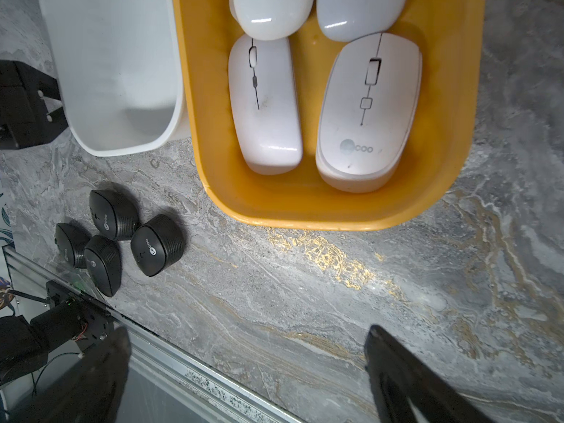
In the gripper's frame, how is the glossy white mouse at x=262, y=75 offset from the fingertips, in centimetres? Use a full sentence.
You'd move 0.7 cm to the right, 8.6 cm up and 14.3 cm forward.

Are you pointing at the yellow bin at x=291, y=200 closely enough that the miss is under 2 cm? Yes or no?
No

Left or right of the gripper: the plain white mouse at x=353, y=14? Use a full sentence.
With respect to the fingers, the plain white mouse at x=353, y=14 is located on the right.

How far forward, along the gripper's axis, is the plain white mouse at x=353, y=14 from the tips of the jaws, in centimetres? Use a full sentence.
Looking down the gripper's axis, the fingertips are behind the plain white mouse at x=353, y=14 by 12.8 cm.

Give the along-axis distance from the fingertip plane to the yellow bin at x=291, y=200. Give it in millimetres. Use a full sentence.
Depth-wise, along the approach, the yellow bin at x=291, y=200 lies in front of the fingers by 118 mm.

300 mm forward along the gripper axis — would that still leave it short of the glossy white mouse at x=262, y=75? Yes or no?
No

